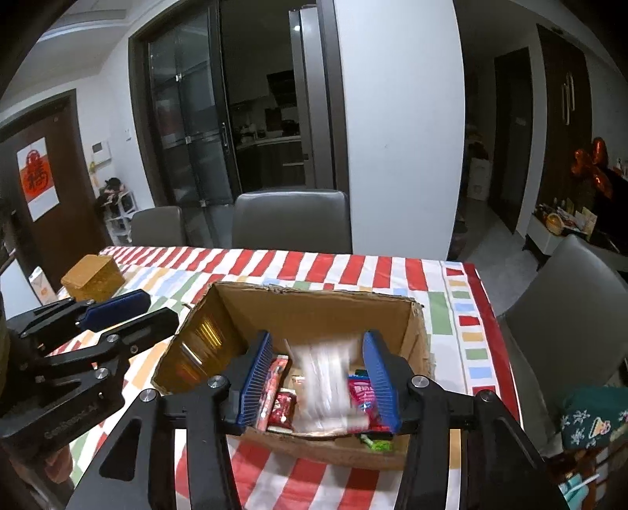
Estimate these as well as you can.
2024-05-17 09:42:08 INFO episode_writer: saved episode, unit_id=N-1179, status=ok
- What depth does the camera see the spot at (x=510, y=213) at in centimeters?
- Around 203.2 centimeters.
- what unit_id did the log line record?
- N-1179
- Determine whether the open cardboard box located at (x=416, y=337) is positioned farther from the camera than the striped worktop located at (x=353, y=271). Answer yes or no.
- No.
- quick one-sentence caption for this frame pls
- A gripper with blue pads reaches over an open cardboard box of packaged items on a table with a striped cloth.
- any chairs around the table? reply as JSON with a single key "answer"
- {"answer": "yes"}
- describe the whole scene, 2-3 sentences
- An open cardboard box holding colourful packets and a blurred whitish item sits on a table covered with a red and white striped cloth, with black gripper arms with blue pads in front of it. Grey chairs stand around the table, and a smaller closed brown box is near its left edge. Behind are white walls, a dark-framed glass door opening to another room, and a dark door with a red and white sign on the left.
